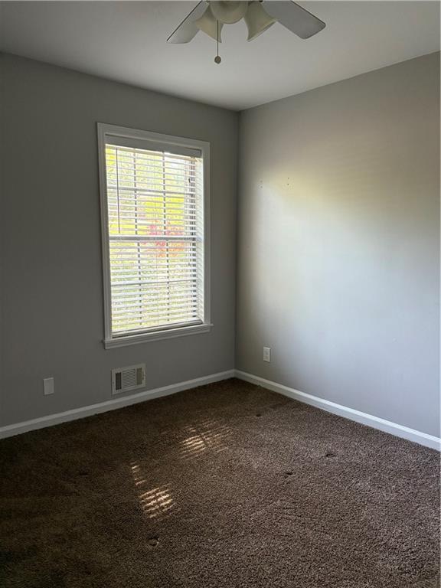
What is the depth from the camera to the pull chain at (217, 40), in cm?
148.3
